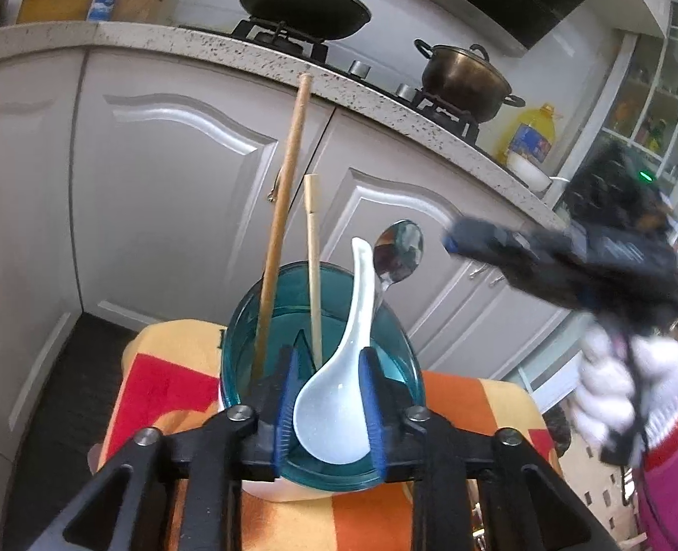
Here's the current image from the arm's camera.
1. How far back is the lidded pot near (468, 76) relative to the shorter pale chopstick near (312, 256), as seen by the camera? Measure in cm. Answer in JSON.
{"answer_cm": 40.2}
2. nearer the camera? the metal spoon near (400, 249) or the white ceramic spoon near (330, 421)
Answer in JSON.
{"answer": "white ceramic spoon"}
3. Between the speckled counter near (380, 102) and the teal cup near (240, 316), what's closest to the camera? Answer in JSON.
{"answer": "teal cup"}
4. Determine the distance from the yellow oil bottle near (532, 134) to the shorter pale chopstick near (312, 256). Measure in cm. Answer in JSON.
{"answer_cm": 107.3}
